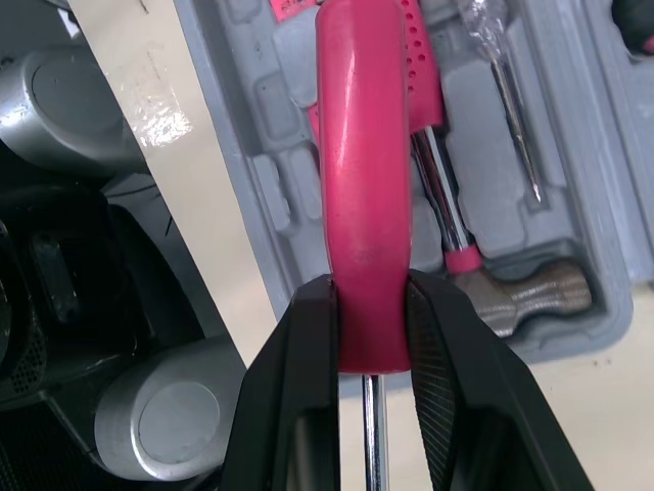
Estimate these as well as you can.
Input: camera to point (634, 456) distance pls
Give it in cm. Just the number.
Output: 15.9
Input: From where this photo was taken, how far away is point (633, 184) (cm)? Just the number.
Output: 12.9
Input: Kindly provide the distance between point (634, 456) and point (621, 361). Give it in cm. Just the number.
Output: 4.0
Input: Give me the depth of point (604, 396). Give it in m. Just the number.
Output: 0.159
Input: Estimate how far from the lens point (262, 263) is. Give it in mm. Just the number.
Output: 165
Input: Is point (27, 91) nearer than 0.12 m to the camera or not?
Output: No
